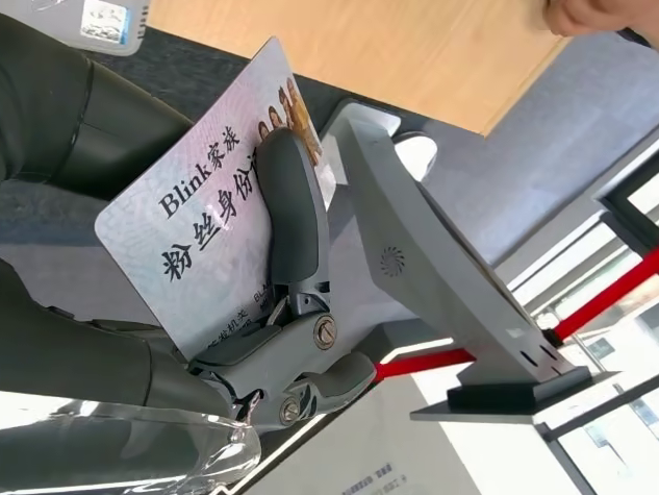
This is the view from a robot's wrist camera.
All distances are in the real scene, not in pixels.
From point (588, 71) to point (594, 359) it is 2.27 metres.
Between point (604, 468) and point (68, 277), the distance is 3.67 metres.
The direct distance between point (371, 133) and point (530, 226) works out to 2.17 metres.
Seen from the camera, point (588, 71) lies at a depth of 2.01 metres.
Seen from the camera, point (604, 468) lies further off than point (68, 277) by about 1.89 metres.
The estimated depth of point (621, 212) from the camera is 3.19 metres.
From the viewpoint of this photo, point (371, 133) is 1.46 metres away.
